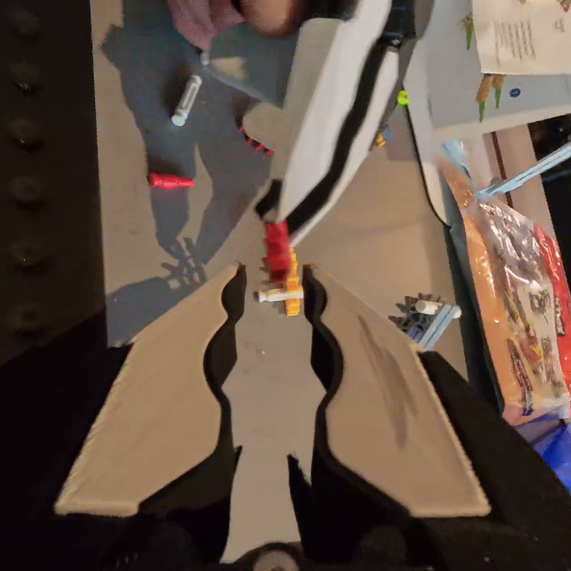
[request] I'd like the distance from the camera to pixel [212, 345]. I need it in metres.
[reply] approximately 0.10 metres
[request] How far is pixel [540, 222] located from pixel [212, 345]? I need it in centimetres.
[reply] approximately 64 centimetres
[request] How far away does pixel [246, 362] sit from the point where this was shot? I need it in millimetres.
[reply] approximately 203 millimetres
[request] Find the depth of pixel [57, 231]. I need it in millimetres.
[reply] approximately 142 millimetres
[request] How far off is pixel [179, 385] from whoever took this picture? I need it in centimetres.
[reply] approximately 8 centimetres
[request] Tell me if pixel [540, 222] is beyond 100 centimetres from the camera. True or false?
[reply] false
